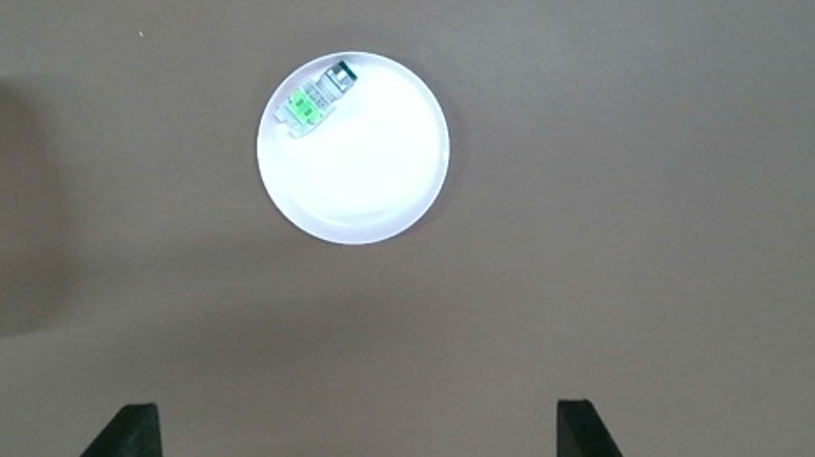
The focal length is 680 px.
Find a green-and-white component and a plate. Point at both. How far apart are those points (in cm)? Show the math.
Green-and-white component: pixel (313, 101), depth ≈ 63.4 cm
Plate: pixel (362, 176), depth ≈ 66.3 cm
Offset in the image plane ≈ 8.3 cm
Depth offset = 66.3 − 63.4 = 2.9 cm
Total distance = √(offset in the image plane² + depth offset²) = √(8.3² + 2.9²) = 8.8 cm
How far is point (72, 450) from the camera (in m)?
0.690
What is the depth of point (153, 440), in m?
0.146
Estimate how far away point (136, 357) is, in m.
0.682
